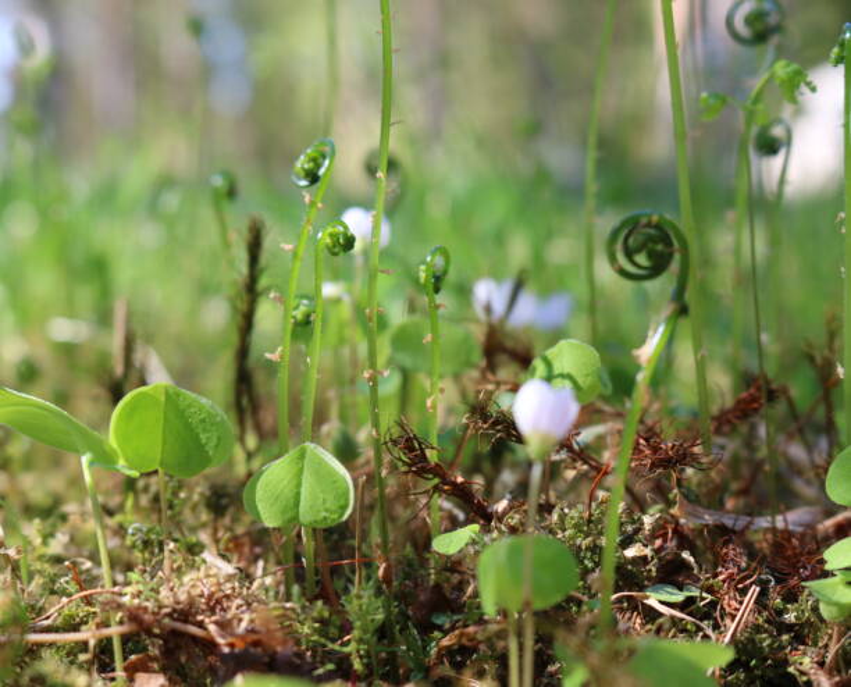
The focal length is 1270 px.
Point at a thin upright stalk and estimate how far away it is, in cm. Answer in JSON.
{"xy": [625, 466], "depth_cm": 17.7}
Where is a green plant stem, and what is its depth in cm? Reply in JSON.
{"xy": [310, 398], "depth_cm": 20.1}
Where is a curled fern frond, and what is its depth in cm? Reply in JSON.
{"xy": [648, 249], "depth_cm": 20.6}
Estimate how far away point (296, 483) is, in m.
0.194
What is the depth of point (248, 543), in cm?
23.6
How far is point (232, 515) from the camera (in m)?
0.242
